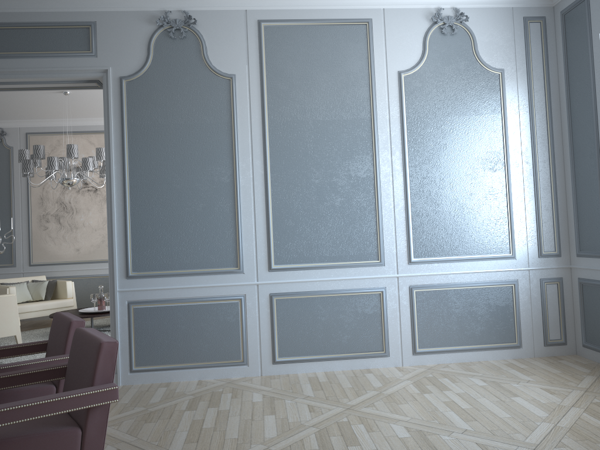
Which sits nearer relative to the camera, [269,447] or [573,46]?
[269,447]

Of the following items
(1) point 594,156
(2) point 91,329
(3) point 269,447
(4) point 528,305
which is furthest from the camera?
(4) point 528,305

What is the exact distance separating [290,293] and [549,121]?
2354mm

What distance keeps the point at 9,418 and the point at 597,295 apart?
3.60 metres

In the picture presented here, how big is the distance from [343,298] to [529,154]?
5.86 feet

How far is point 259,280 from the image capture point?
3.74 meters

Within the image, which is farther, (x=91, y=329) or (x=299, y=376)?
(x=299, y=376)

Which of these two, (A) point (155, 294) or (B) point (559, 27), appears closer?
(A) point (155, 294)

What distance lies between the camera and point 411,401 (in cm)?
302

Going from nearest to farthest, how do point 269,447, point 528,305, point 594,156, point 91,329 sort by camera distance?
point 91,329, point 269,447, point 594,156, point 528,305

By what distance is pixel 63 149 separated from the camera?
7211 mm

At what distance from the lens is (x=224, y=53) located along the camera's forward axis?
378 cm

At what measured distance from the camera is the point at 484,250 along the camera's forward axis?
388 cm

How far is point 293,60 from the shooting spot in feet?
12.5

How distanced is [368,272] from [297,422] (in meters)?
1.35

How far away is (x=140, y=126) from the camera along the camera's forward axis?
371cm

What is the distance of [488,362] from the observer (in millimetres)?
3801

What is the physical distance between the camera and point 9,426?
1.86m

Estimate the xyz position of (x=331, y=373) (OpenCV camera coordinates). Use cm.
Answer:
(22, 112, 369)

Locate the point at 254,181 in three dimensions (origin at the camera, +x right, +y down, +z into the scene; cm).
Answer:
(-33, -25, 376)

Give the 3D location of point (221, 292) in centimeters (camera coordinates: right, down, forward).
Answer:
(-56, 54, 371)

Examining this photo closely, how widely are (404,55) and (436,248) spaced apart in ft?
4.79

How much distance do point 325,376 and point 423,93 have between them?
2.19 metres
